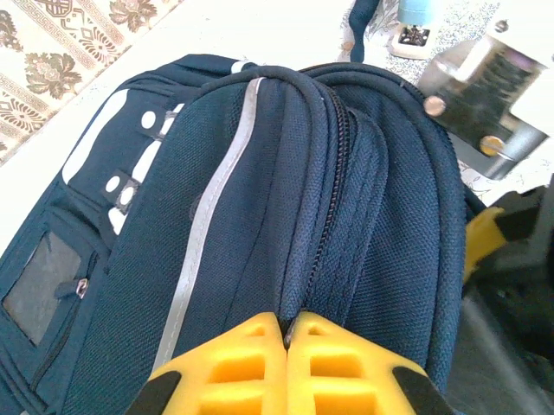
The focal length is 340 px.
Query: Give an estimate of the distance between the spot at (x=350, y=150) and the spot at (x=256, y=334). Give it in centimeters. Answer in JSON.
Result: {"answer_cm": 6.2}
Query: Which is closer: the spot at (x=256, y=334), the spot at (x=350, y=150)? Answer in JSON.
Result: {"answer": "spot at (x=256, y=334)"}
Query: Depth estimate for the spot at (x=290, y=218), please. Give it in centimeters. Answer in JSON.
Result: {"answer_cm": 10.0}
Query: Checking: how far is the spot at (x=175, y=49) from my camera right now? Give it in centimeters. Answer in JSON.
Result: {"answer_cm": 43.5}
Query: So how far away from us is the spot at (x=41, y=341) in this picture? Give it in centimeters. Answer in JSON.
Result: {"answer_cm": 28.1}
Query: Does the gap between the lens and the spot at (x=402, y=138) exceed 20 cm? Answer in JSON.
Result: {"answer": false}
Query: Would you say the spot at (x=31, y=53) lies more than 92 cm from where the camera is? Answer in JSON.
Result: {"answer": false}
